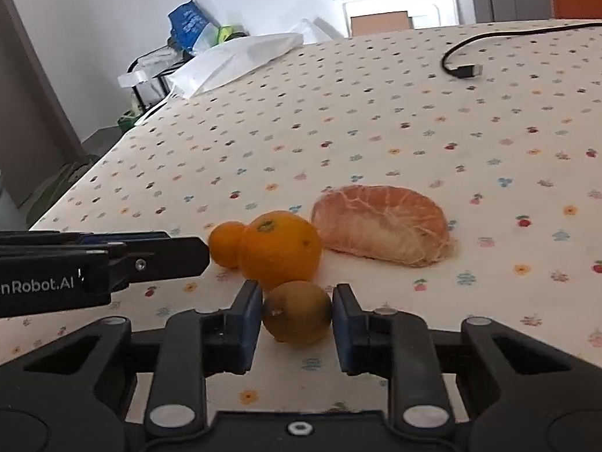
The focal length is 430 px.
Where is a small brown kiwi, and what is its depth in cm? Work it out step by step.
Pixel: (297, 312)
Opposite edges: (296, 281), (296, 347)
Apparent size = 347 − 281 = 66 px
True size ≈ 2.1 cm
Depth = focal length × true size / apparent size = 430 × 2.1 / 66 = 13.7 cm
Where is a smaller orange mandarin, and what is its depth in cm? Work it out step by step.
Pixel: (226, 244)
Opposite edges: (220, 266), (229, 222)
Apparent size = √((229 − 220)² + (266 − 222)²) = 45 px
True size ≈ 2.4 cm
Depth = focal length × true size / apparent size = 430 × 2.4 / 45 = 22.9 cm
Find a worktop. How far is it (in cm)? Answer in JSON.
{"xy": [404, 108], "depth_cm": 31.8}
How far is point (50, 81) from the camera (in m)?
2.367
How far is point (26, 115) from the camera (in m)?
2.301
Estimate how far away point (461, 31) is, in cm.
43.8
